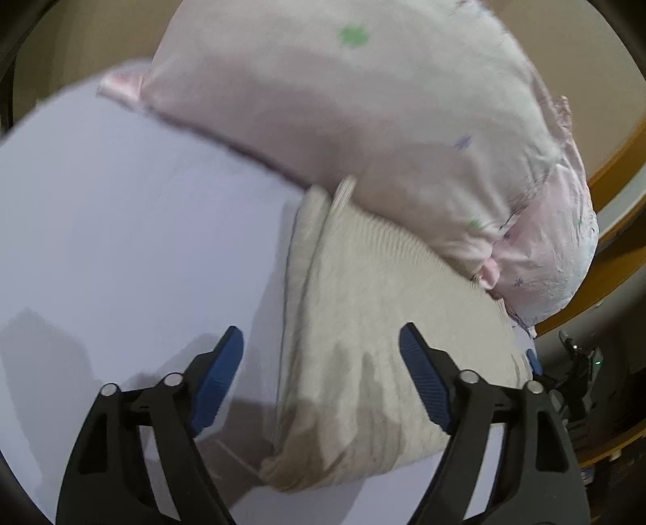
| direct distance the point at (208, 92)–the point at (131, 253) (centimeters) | 15.0 |
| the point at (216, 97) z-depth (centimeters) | 16.6 |
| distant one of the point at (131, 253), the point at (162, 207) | point at (162, 207) |
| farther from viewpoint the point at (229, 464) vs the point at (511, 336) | point at (511, 336) |
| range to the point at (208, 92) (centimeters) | 16.2 |
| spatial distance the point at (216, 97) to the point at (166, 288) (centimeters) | 16.3 |
